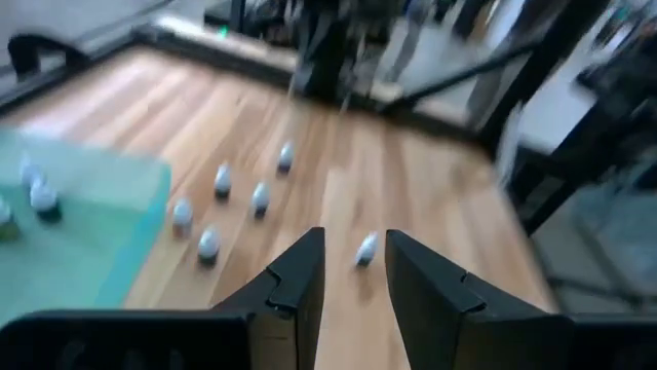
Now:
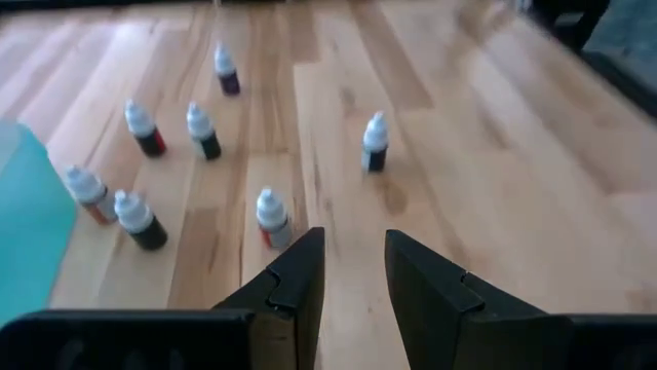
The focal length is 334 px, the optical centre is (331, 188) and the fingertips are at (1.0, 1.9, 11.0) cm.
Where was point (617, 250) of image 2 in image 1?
out of view
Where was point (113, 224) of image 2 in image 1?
[183, 241]
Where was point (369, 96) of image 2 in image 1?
[373, 213]
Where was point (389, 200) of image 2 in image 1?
[362, 294]
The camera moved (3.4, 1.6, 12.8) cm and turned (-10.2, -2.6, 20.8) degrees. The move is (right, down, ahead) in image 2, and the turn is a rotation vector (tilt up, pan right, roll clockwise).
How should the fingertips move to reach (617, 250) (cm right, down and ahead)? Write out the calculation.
Same point in image 1: out of view, so can't triangulate
Depth by eye ~ 21.6 cm
Right of the camera ~ 18.8 cm
Down from the camera ~ 4.0 cm
From the fingertips = (right, down, depth) - fingertips = (18.8, 4.0, 21.6) - (1.0, 1.9, 11.0) = (17.8, 2.1, 10.6) cm
Between the fingers? no
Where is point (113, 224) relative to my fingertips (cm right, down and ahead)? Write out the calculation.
Same point in image 1: (183, 241)
Lens distortion: small
Corrected for the turn = (183, 241) rotated by (10.2, 2.6, -20.8) degrees = (221, 226)
Shift in x = 221 - 113 = 108 px
Pixels from centre = 221 - 331 = -110 px
Depth = (focal length * move right - pixels from centre * move ahead) / shift = (334 * 3.4 - (-110) * 12.8) / 108 = (1135.6 - (-1408)) / 108 = 2543.6 / 108 = 23.6 cm
Right of the camera ~ -15.6 cm
Down from the camera ~ 2.6 cm
From the fingertips = (right, down, depth) - fingertips = (-15.6, 2.6, 23.6) - (1.0, 1.9, 11.0) = (-16.6, 0.7, 12.6) cm
Between the fingers? no
